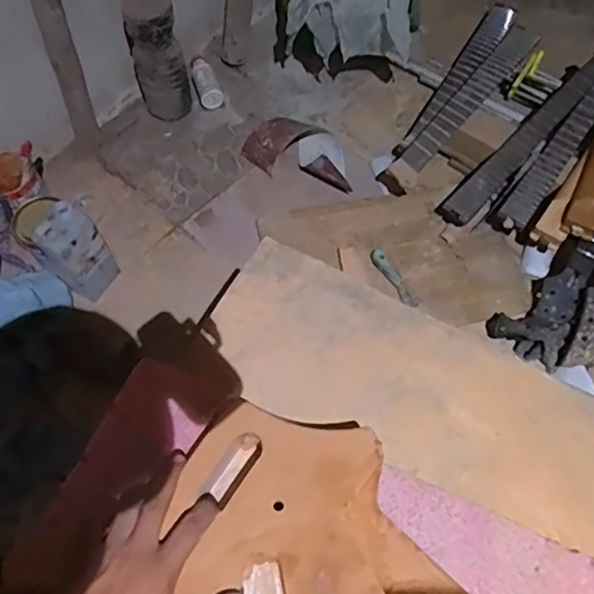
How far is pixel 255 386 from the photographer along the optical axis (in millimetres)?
585

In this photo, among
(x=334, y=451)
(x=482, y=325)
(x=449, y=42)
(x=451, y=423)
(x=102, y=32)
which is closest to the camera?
(x=334, y=451)

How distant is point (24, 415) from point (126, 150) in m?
0.62

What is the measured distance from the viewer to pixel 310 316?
0.62m

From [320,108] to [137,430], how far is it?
98.5 cm

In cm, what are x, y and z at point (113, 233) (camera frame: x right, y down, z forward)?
(-36.9, -12.8, 114.0)

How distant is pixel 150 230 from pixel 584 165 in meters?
0.86

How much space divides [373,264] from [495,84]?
49.4 centimetres

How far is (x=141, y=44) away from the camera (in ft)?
3.64

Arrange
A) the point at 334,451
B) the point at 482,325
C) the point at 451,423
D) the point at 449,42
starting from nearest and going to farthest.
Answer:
the point at 334,451, the point at 451,423, the point at 482,325, the point at 449,42

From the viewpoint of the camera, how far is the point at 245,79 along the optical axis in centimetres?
131.3

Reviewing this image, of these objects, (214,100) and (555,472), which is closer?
(555,472)

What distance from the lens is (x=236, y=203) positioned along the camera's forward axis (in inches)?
46.93

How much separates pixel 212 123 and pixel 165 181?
0.19m

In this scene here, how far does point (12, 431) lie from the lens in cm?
94.0

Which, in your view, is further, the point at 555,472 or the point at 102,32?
the point at 102,32

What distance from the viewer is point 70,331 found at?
0.99m

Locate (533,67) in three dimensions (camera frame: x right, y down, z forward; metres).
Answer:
(0.512, -0.496, 1.227)

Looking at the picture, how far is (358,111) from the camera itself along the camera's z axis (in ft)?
4.25

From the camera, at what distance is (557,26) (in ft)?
4.65

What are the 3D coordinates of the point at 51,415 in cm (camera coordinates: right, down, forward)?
(-40.2, 19.5, 93.1)

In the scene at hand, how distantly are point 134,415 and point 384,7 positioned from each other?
3.107 feet
